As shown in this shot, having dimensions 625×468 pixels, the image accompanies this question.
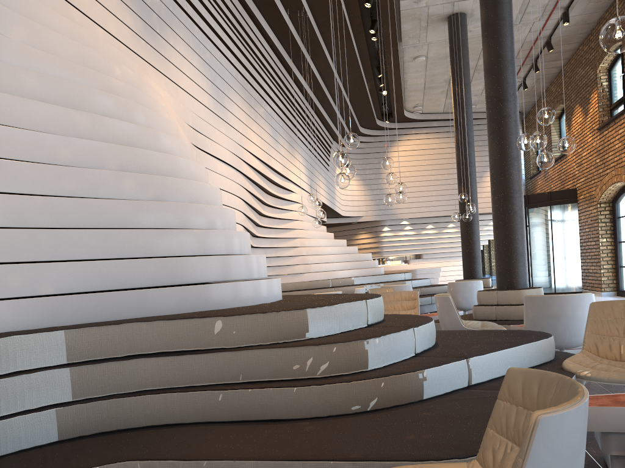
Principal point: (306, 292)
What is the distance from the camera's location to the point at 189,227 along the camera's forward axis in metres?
3.54

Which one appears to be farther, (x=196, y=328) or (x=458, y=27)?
(x=458, y=27)

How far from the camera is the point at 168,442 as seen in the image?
2466 millimetres

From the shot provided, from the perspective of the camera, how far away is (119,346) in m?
2.75

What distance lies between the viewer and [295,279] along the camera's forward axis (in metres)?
11.0

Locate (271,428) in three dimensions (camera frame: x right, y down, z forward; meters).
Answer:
(-0.16, 0.65, 2.58)

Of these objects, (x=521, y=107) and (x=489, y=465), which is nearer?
(x=489, y=465)

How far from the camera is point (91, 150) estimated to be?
10.4 ft

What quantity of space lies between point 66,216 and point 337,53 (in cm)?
1011

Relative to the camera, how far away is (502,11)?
640cm

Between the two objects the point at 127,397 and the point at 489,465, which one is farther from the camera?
the point at 127,397

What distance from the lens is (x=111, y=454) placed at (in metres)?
2.35

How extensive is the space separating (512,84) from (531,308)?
3208 millimetres

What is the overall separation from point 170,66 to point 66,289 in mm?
3191

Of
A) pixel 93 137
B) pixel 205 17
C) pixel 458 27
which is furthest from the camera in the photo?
pixel 458 27

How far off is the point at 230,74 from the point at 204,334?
17.3ft

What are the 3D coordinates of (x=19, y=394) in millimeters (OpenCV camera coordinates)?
(-1315, 470, 2466)

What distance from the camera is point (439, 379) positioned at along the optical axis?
291 centimetres

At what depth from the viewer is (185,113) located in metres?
5.46

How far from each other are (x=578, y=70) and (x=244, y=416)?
14.3 metres

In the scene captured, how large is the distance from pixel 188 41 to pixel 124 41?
1.49 meters

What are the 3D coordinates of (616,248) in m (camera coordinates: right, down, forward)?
(7.22, -1.02, 12.52)

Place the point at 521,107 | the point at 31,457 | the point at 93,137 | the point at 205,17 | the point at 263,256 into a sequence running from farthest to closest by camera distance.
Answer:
the point at 521,107
the point at 205,17
the point at 263,256
the point at 93,137
the point at 31,457
